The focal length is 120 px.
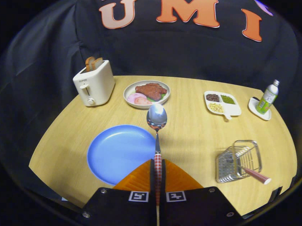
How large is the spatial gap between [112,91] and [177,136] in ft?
1.38

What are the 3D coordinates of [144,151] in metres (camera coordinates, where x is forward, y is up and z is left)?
(0.301, -0.120, 0.018)

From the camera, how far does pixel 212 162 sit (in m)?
0.26

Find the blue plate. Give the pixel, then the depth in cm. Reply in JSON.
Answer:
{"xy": [116, 151], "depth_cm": 30.7}

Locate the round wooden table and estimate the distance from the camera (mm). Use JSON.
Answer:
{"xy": [191, 137], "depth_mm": 332}

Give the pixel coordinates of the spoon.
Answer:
(156,117)

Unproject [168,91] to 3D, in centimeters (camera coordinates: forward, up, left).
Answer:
(50.0, 10.7, -7.6)

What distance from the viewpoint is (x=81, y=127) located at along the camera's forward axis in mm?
395

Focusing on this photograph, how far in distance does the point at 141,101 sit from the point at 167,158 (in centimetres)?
27.3

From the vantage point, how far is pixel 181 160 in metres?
0.28

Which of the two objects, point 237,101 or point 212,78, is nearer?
point 237,101

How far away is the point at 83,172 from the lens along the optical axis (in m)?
0.26

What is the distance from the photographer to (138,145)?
0.32 meters

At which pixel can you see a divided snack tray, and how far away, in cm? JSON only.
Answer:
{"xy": [221, 103], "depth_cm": 42.1}

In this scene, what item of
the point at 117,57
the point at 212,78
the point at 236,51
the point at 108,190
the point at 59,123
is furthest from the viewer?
the point at 117,57

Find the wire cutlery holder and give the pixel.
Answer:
(239, 160)

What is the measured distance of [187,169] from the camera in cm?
25.6

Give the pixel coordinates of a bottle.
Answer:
(268,97)

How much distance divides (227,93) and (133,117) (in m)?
0.44

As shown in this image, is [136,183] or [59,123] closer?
[136,183]

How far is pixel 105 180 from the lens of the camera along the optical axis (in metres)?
0.22

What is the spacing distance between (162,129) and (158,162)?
240 millimetres

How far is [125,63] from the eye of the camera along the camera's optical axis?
74.8cm
